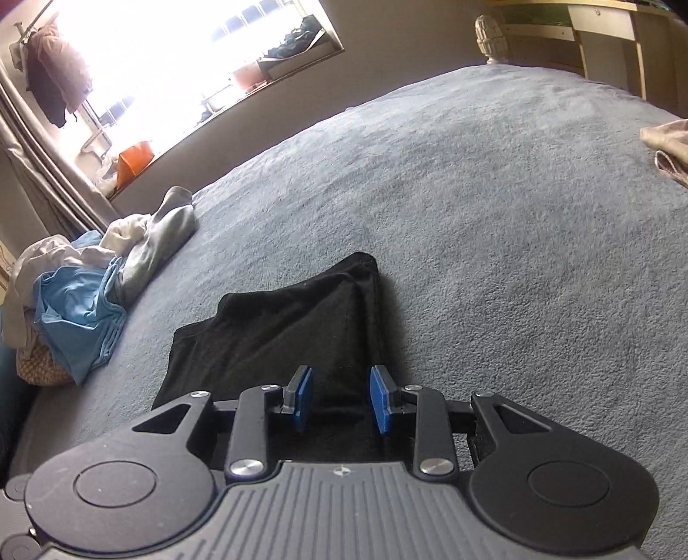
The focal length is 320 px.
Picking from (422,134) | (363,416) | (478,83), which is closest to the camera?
(363,416)

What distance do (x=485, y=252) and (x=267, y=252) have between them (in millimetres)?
230

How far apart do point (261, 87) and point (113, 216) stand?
940mm

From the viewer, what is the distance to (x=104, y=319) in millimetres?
415

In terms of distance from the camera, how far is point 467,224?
0.248 meters

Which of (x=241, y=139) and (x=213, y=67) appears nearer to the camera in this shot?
(x=241, y=139)

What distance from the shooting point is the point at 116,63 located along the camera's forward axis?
1400 mm

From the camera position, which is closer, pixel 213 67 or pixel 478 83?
pixel 478 83

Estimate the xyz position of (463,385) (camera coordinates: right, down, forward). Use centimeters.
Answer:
(6.4, 5.6, 16.1)

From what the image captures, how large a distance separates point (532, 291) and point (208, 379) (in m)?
0.240

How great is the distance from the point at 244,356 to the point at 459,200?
0.730 feet

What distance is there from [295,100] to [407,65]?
48.3cm

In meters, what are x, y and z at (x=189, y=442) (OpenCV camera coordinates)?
(-0.034, 0.035, 0.059)

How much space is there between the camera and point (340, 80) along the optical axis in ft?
3.825

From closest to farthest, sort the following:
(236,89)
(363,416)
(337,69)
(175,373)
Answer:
(363,416), (175,373), (337,69), (236,89)

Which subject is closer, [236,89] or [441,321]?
[441,321]

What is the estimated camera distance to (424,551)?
0.114 feet

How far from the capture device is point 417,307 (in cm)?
21.3

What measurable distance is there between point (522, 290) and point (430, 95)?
497mm

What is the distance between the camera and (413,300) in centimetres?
21.8

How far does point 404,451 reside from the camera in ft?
0.417

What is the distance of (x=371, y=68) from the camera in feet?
3.721

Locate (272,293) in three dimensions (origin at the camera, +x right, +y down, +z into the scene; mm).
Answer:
(-59, 11, 264)
